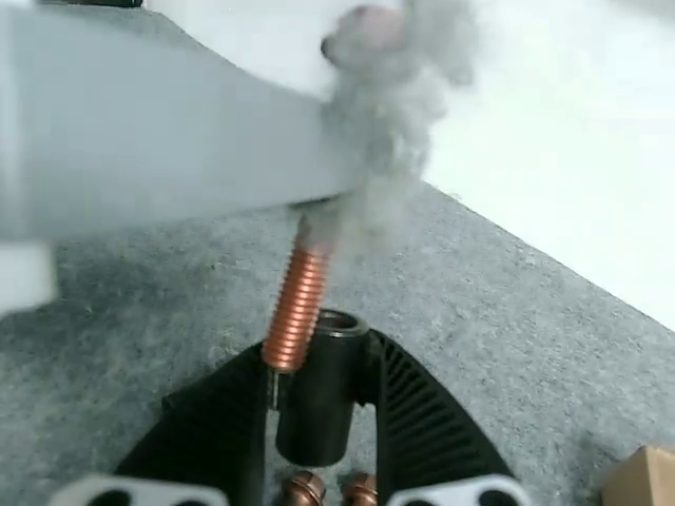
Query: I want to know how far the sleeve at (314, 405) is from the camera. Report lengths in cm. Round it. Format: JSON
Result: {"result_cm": 12}
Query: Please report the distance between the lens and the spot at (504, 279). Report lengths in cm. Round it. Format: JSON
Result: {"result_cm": 38}
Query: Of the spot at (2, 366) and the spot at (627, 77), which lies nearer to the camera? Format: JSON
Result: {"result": "spot at (2, 366)"}
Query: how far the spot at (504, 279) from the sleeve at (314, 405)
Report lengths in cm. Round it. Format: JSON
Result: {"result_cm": 30}
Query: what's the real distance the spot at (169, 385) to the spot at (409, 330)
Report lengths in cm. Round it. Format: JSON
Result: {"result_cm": 14}
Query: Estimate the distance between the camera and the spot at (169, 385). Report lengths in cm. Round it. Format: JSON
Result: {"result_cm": 22}
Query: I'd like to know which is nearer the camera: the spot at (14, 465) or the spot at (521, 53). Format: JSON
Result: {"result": "spot at (14, 465)"}
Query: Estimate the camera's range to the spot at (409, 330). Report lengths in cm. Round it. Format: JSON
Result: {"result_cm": 30}
